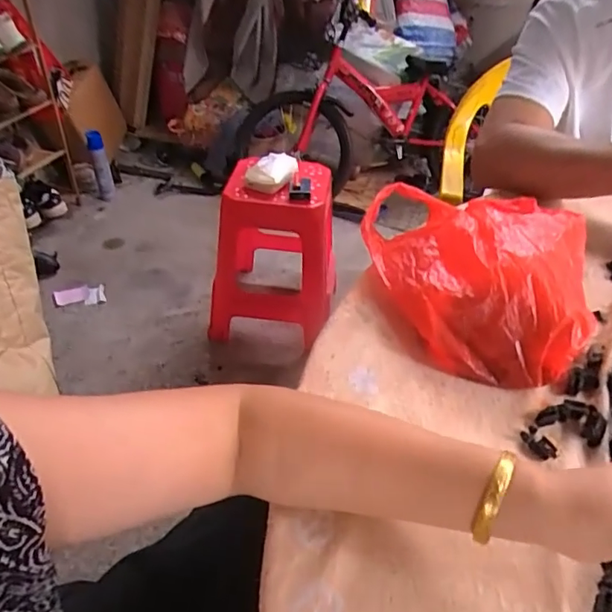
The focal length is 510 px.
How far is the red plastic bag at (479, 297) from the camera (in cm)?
52.4
